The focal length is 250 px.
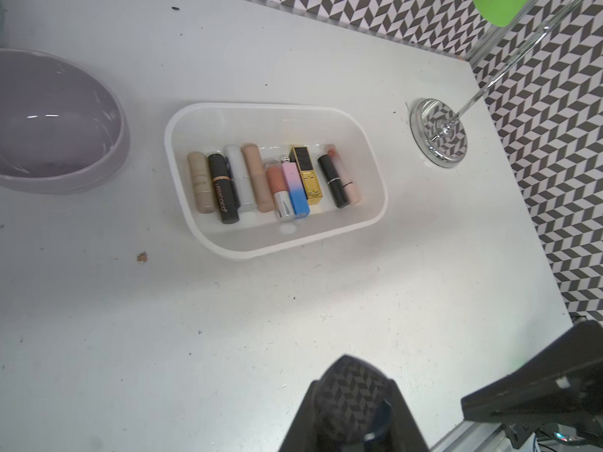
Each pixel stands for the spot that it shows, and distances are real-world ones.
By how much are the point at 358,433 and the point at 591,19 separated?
86.7 centimetres

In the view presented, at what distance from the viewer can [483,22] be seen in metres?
0.60

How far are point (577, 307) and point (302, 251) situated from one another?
2.462 feet

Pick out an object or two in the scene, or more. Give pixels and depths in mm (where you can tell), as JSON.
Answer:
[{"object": "storage box", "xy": [269, 107], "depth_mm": 339}, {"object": "lilac bowl", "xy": [35, 125]}]

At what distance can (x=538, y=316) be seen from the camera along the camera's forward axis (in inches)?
18.50

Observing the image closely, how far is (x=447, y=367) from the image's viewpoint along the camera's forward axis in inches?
14.38

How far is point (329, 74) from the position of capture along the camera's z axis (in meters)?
0.49

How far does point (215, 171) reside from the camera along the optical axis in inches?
13.55

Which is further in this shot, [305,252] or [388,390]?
[305,252]

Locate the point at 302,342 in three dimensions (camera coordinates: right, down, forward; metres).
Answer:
(0.003, 0.141, 0.318)

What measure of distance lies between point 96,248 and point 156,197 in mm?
74

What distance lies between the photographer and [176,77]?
38.8cm

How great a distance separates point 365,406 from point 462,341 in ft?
1.43

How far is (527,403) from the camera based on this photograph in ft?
0.38

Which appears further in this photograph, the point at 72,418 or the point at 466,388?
the point at 466,388

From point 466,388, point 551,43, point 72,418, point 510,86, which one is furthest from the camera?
point 510,86

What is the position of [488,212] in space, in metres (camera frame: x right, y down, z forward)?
(0.423, -0.030, 0.517)

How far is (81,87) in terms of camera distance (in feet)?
0.98
